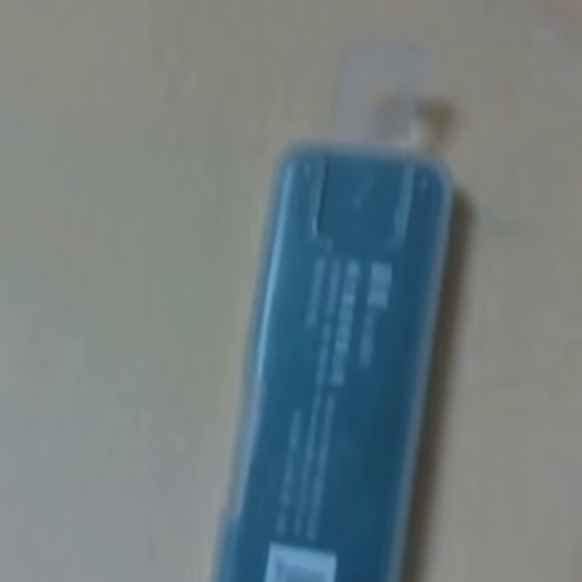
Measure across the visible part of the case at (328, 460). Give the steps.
Physical size: about 3.2 cm
Edges: (238, 448), (413, 472)
Size in the image = sqrt((413 - 238)^2 + (472 - 448)^2) = 177 px
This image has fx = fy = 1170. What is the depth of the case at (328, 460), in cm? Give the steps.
Depth = focal length * physical size / size in the image = 1170 * 3.2 / 177 = 21.2 cm
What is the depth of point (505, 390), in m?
0.225
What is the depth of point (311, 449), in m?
0.212
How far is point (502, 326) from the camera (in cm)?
22.6
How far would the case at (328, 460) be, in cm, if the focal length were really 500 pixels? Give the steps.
Depth = focal length * physical size / size in the image = 500 * 3.2 / 177 = 9.0 cm
